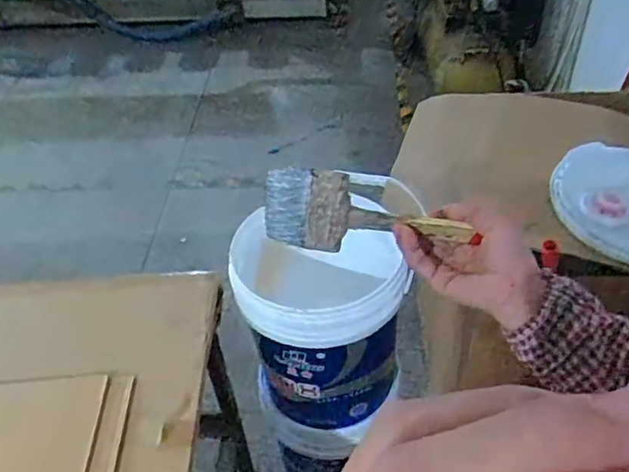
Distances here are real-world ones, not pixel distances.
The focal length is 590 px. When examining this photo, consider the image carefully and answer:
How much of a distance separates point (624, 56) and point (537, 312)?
241.2cm

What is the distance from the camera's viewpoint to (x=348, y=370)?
108.4 cm

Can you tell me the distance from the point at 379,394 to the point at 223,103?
6.730 ft

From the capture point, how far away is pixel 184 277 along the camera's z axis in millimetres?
1042

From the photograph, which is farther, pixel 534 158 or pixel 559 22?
pixel 559 22

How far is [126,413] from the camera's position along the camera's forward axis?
83.6 cm

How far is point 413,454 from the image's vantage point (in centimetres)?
10.1

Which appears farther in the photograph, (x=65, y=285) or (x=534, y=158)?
(x=534, y=158)

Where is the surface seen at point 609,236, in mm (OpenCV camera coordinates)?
(509, 0, 993)

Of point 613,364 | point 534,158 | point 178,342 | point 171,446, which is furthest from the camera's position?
point 534,158

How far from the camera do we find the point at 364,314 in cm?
95.2

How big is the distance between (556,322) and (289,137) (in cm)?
249.5

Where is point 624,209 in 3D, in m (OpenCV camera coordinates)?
(0.544, -0.047, 1.011)

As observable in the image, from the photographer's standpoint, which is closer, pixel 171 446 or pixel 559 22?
pixel 171 446

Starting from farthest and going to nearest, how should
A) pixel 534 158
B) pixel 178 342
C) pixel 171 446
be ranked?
pixel 534 158
pixel 178 342
pixel 171 446

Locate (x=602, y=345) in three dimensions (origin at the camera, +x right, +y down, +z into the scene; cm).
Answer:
(22.3, 8.4, 44.5)

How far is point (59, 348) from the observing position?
0.926 meters

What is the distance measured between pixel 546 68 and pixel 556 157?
3.704 feet

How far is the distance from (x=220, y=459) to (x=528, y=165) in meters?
1.005

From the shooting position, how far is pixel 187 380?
90.3cm

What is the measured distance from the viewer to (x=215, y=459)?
4.671 ft

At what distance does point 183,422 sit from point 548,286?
0.574 meters

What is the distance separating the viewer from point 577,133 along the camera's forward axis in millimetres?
1358
